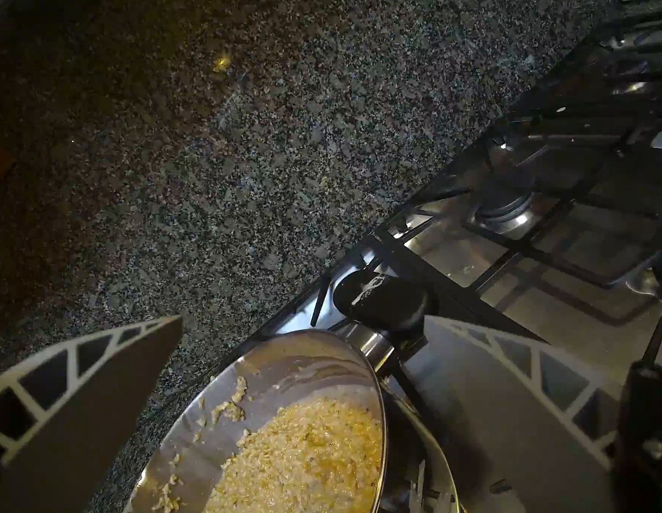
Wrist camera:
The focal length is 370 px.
For pixel (348, 236) and pixel (275, 113), how much farther from the camera is the first? I need it in cm. Reply in plain English.
From the viewpoint, pixel (348, 236) is farther than pixel (275, 113) by approximately 9.0 cm.
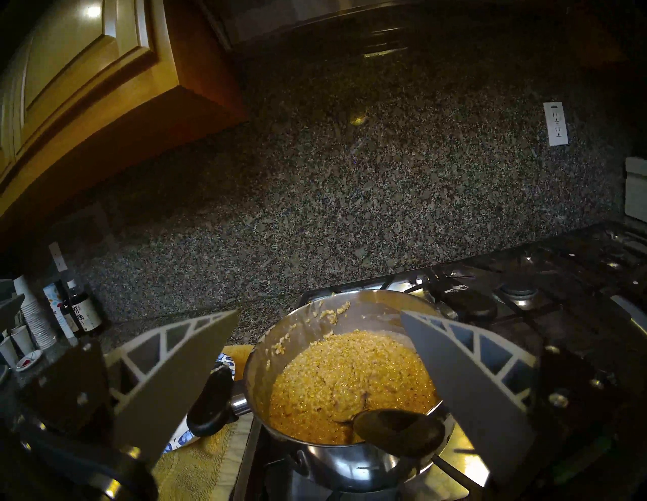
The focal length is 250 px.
For pixel (290, 486) and pixel (356, 481), how much farther from the camera is the first? I need it in cm. Reply in plain English.
From the viewpoint, pixel (290, 486) is farther than pixel (356, 481) by approximately 6.0 cm.
